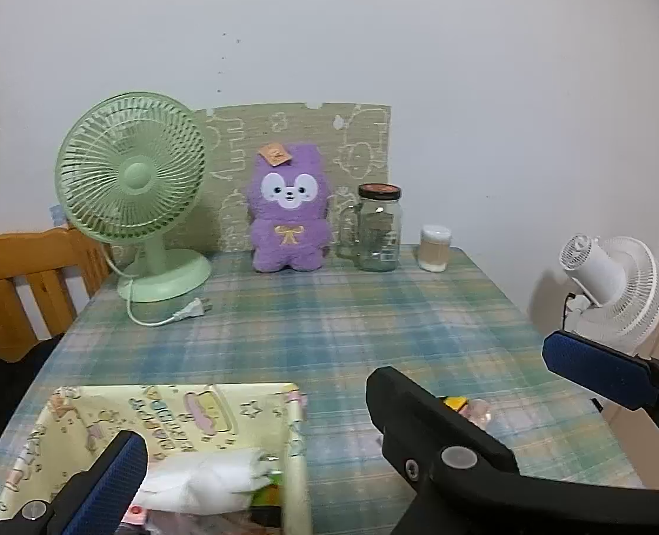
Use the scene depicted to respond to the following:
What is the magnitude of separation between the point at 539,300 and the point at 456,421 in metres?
0.955

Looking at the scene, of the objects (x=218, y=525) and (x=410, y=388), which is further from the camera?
(x=218, y=525)

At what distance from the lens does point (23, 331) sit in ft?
2.175

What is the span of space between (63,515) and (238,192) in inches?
25.44

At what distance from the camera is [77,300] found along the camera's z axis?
0.675 m

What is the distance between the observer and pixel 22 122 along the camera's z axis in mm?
497

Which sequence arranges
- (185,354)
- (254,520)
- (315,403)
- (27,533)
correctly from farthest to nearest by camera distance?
(185,354) → (315,403) → (254,520) → (27,533)

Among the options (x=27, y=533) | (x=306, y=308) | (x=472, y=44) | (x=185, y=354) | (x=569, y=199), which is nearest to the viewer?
(x=27, y=533)

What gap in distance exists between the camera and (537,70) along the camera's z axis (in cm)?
60.8

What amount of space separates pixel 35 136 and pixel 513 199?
101.4 centimetres

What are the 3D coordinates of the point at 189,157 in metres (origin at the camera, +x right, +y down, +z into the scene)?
(-0.187, -0.159, 0.459)

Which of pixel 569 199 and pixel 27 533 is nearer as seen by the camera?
pixel 27 533

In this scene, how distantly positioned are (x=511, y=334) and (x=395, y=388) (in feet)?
1.482

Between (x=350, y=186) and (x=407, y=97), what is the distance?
210mm

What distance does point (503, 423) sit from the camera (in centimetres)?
32.1

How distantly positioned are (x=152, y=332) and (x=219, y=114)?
395mm

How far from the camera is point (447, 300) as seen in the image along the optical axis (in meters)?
0.543

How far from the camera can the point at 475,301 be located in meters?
0.545

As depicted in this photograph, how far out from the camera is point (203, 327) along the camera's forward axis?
0.465 m

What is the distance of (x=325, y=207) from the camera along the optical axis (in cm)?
62.5

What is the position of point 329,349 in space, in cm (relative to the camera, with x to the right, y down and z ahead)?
(0.0, 9.9, 43.0)

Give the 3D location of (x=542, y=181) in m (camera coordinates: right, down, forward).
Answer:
(0.492, -0.217, 0.721)

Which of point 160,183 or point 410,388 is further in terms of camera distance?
point 160,183
